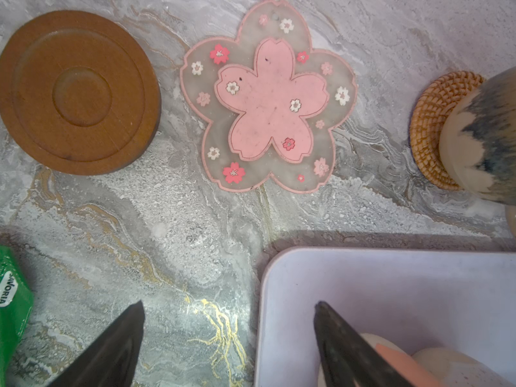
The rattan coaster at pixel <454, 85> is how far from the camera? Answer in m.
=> roughly 0.196 m
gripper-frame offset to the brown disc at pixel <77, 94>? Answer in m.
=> 0.112 m left, then 0.075 m up, then 0.111 m forward
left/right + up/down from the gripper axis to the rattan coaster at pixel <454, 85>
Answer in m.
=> 0.204 m right, then 0.079 m up
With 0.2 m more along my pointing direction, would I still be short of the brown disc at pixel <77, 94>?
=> no
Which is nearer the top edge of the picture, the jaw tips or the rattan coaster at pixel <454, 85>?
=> the rattan coaster at pixel <454, 85>
